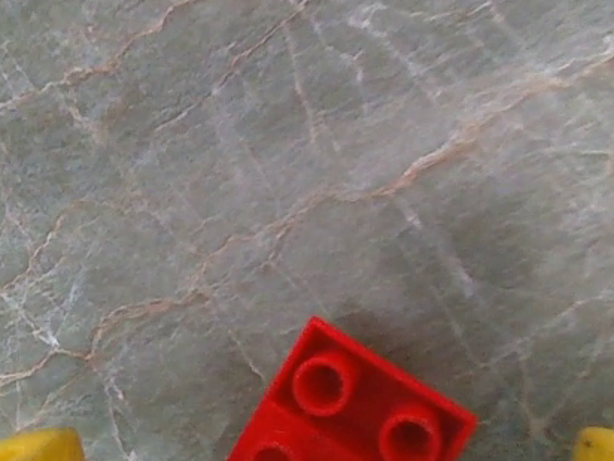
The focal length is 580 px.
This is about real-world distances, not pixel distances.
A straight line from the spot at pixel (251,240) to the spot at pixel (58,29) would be 0.066 m long.
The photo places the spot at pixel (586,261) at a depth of 0.104 m.
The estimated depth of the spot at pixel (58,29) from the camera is 0.132 m.
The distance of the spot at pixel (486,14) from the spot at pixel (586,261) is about 0.050 m.
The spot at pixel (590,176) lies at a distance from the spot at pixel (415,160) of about 0.032 m.
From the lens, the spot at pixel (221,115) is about 0.122 m away.
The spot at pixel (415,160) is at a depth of 0.112 m.
